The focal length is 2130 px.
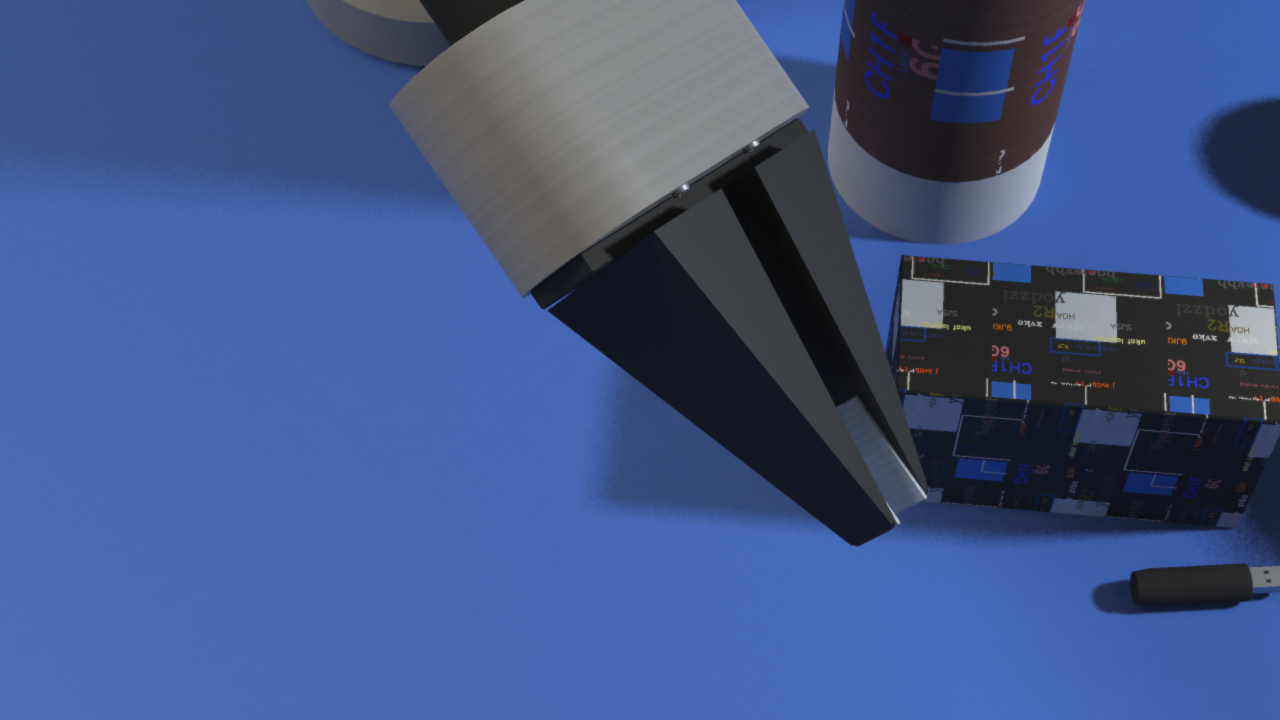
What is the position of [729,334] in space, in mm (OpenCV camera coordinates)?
(23, -7, 542)

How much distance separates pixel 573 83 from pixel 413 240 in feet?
1.087

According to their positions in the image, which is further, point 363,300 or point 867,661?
point 363,300

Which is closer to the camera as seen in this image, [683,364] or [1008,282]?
[683,364]

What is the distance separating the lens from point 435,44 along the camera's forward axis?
0.888 meters

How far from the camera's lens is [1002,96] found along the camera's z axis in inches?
30.67

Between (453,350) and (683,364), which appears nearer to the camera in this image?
(683,364)

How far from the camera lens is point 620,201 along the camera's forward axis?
0.528 metres

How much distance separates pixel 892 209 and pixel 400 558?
0.783 ft

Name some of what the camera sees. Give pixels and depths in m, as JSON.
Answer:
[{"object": "plug", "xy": [1202, 584], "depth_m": 0.752}]

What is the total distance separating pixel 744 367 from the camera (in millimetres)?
547

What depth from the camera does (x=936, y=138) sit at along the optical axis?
79.8 centimetres

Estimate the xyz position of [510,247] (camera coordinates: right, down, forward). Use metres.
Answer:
(-0.033, -0.028, 0.538)

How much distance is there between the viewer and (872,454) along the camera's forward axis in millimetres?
579

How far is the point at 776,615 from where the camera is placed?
0.760m

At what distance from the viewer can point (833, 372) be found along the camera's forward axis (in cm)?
57.7

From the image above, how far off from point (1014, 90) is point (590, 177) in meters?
0.297

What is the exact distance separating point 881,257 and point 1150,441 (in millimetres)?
154
